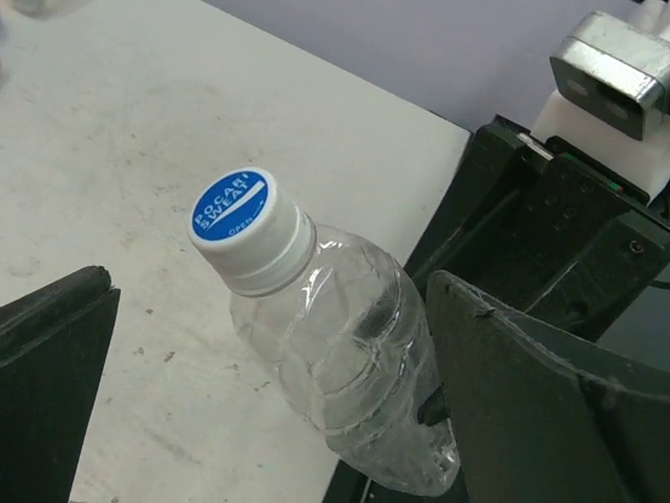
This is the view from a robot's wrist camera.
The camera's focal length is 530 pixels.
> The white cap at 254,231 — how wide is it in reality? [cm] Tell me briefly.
Looks like 3.5 centimetres.
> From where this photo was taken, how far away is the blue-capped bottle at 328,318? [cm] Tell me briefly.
16.1 centimetres, roughly.
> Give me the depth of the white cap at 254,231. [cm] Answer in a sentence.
It's roughly 13.7 centimetres from the lens.
